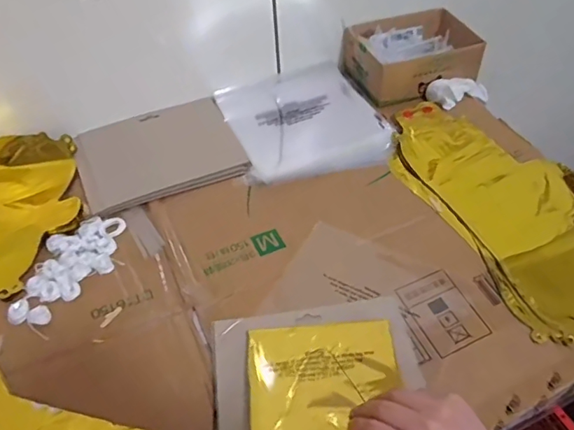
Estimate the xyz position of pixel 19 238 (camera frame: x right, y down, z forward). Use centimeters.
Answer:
(-31.0, 2.9, 60.1)

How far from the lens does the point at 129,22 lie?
28.22 inches

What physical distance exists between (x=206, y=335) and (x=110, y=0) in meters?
0.473

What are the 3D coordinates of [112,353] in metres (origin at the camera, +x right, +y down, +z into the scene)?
(-0.174, 0.140, 0.502)

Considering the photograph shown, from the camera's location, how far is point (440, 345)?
493 mm

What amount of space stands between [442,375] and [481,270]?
143 mm

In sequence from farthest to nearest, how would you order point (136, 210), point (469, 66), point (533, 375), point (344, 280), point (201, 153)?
point (469, 66) > point (201, 153) > point (136, 210) > point (344, 280) > point (533, 375)

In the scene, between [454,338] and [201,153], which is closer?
[454,338]

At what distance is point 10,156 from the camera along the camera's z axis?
700 millimetres

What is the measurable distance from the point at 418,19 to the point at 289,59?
0.260 meters

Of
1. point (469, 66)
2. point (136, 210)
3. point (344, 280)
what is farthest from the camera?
point (469, 66)

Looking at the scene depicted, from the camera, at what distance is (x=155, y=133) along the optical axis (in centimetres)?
71.9

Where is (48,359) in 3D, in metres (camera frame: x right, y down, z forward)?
(-0.235, 0.144, 0.501)

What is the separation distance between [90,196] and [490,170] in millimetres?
530

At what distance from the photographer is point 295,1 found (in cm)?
76.1

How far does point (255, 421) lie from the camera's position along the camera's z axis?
425mm

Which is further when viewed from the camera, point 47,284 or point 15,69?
point 15,69

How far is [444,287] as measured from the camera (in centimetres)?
53.8

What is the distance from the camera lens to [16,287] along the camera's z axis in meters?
0.555

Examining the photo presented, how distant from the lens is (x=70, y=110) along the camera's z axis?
2.361 ft

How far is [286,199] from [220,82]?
0.271 meters

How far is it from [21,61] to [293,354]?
0.512 meters

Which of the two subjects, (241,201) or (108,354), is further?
(241,201)
